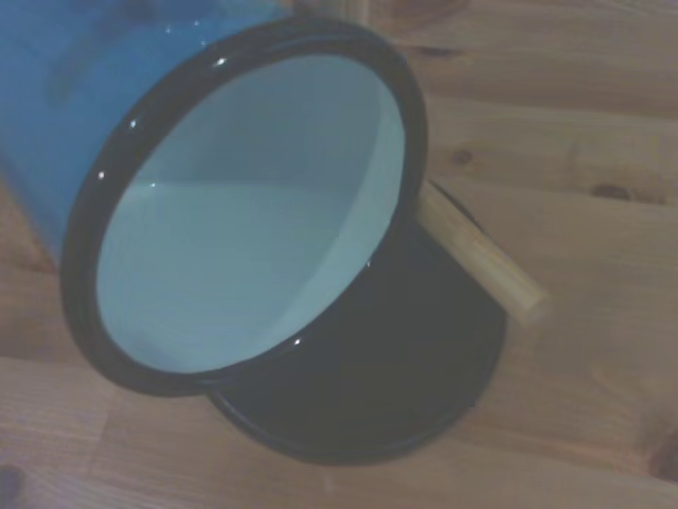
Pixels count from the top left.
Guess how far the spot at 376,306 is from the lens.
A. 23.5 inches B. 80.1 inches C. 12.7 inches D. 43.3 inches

C.

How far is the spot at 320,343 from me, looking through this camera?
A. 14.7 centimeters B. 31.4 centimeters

B.

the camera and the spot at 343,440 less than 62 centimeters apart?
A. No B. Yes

B.

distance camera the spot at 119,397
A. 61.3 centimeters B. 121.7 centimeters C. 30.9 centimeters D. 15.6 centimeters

C.

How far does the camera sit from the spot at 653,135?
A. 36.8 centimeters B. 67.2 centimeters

A.

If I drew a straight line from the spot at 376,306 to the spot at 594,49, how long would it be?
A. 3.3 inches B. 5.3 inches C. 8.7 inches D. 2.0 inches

C.

